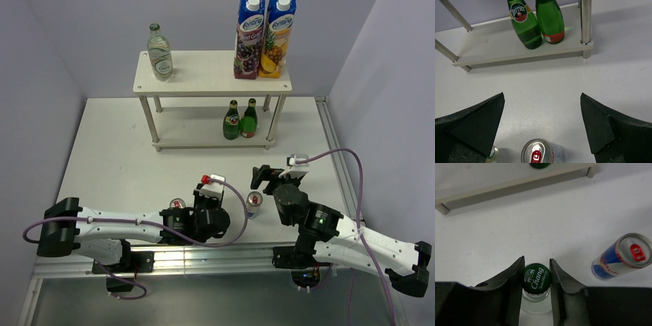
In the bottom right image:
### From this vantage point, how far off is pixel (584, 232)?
It's about 0.345 m away.

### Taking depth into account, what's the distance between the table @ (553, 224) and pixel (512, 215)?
The distance is about 0.120 m.

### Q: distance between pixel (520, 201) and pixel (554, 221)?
Estimated: 0.122 m.

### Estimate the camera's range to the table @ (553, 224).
Estimated at 0.359 m.

